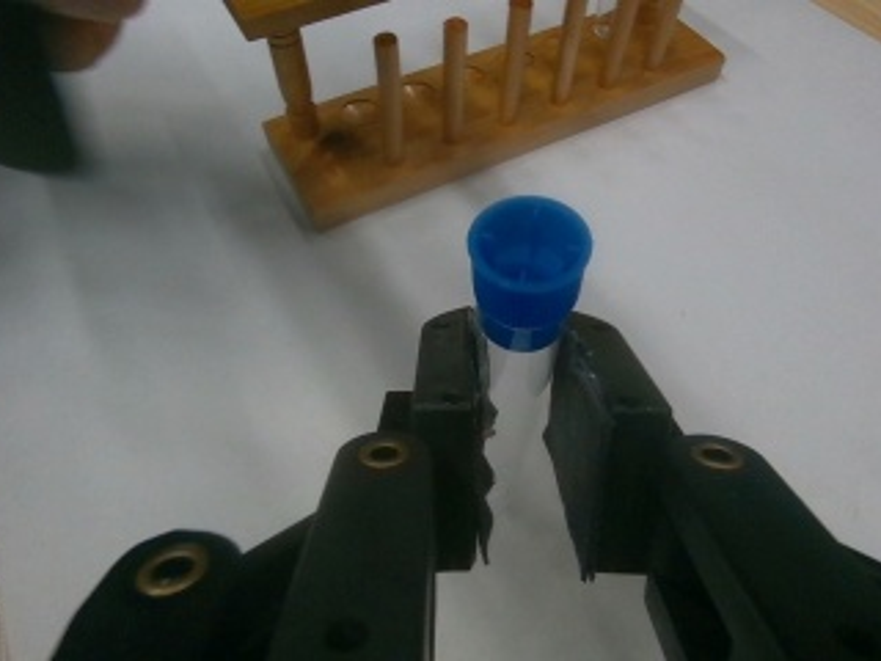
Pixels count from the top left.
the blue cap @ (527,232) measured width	1.2 centimetres
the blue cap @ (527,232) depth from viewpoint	6.9 centimetres
